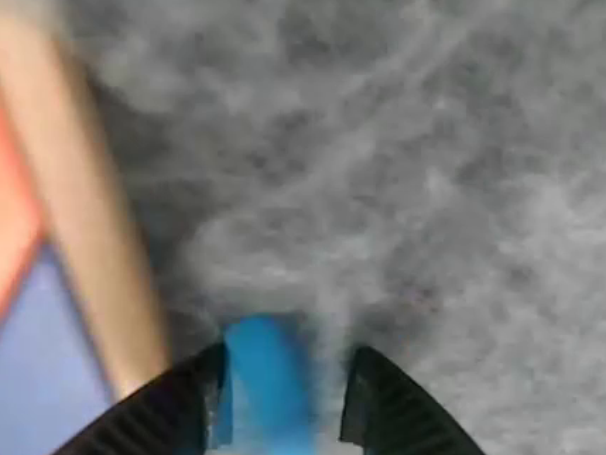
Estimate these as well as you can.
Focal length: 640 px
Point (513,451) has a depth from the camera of 13.5 cm.
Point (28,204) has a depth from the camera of 10.2 cm.
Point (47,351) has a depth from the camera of 10.7 cm.
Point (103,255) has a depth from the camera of 10.6 cm.
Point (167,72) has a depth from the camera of 9.8 cm.
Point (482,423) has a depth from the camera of 13.1 cm.
